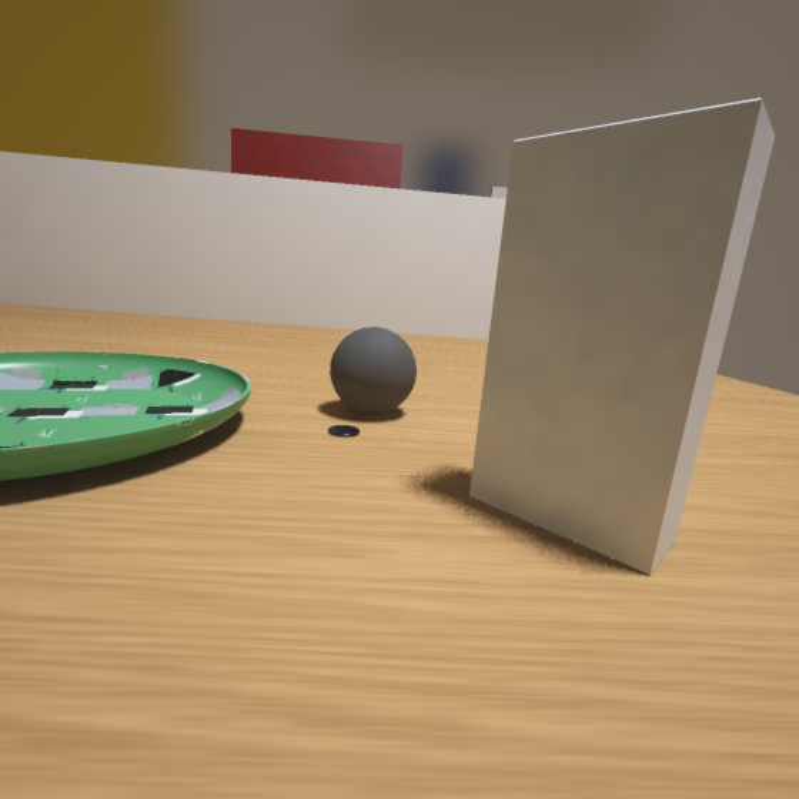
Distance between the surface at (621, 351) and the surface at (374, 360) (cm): 18
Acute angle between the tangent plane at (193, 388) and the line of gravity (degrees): 64
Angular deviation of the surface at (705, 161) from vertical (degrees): 0
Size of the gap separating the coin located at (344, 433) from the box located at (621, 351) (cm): 10
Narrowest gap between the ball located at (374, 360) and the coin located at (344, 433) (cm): 2
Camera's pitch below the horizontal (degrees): 14
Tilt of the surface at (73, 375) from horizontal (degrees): 28
